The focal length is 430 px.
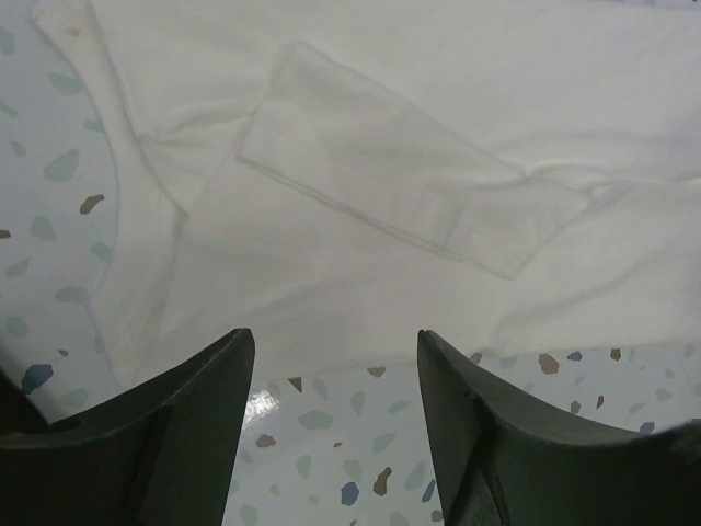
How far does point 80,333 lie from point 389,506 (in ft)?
0.70

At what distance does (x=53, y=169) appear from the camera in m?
0.21

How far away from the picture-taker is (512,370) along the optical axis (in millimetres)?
282

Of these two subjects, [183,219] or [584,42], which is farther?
[584,42]

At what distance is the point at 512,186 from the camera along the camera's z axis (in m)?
0.27

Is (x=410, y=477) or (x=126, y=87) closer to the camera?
(x=126, y=87)

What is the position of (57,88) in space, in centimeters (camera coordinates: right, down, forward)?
(-15.0, -8.9, 21.0)

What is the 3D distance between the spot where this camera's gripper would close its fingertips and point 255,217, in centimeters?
11.4

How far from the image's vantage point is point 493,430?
70mm

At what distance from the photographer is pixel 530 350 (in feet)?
0.93

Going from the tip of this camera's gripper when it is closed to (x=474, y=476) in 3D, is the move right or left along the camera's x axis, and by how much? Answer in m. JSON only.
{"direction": "right", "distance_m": 0.030}

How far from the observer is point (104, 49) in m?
0.21

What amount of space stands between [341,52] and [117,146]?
0.425 ft

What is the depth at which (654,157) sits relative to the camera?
285mm

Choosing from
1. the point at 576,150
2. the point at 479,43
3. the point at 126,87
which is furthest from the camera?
the point at 576,150

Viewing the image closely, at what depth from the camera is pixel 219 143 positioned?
229mm

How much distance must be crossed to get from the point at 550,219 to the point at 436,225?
0.08 meters

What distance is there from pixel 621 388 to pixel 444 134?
0.22m

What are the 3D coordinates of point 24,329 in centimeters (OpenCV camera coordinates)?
(-17.3, 3.3, 21.9)

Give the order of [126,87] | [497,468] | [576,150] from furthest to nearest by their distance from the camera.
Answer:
[576,150] → [126,87] → [497,468]

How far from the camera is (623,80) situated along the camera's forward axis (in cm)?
27.4

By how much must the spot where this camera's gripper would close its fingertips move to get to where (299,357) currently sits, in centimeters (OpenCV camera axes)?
(-2.6, 2.9, 10.3)

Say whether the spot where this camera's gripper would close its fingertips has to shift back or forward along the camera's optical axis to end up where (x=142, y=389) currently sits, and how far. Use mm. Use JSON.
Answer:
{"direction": "back", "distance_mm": 58}

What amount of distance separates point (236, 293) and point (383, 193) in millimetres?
102

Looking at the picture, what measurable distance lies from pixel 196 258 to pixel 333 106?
0.11 meters

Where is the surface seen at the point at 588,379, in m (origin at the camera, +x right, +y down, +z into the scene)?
(0.162, 0.079, 0.296)

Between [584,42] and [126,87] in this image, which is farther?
[584,42]
